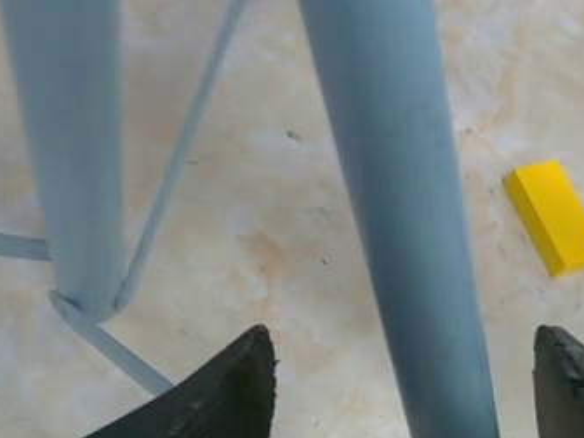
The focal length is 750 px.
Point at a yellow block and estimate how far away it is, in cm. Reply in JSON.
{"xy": [537, 186], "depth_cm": 33.2}
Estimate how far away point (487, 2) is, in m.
0.394
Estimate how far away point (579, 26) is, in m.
0.409
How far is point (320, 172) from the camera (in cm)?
31.4
